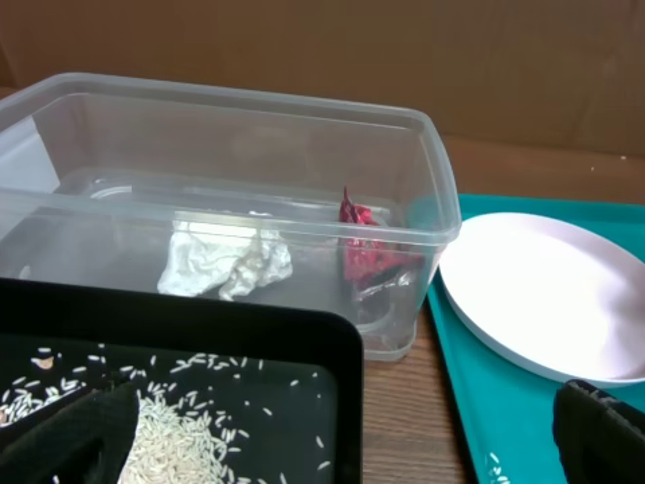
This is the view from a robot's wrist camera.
Question: Let me know the depth of pixel x=89, y=93. I need it in centimeters. Digits only.
Answer: 37.9

Question: How far away does pixel x=630, y=180 sit from the point where this was shot, in centimeters? Digits only.
Answer: 53.2

Question: Work out which of pixel x=445, y=390 and pixel x=231, y=67 is closer to the camera.
Answer: pixel x=445, y=390

Question: What's the depth of pixel x=437, y=447 in this frame, in centimeters? Digits only.
Answer: 24.7

Question: Distance between pixel x=630, y=180 and pixel x=212, y=194 please
I need it in centimeters. Digits only.
Answer: 51.2

Question: Need depth of pixel x=7, y=444 from the camera. I need it in centimeters. Digits only.
Answer: 6.5

Question: Let me know the depth of pixel x=212, y=194. I need it in centimeters. Digits only.
Answer: 42.3

